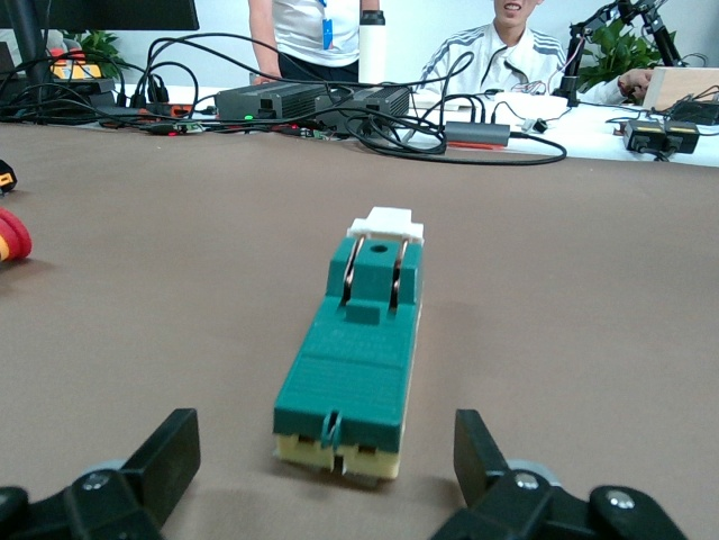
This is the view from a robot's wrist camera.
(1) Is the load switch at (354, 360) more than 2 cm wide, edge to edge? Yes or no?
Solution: yes
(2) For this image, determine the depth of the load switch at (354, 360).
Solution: 16.3 cm
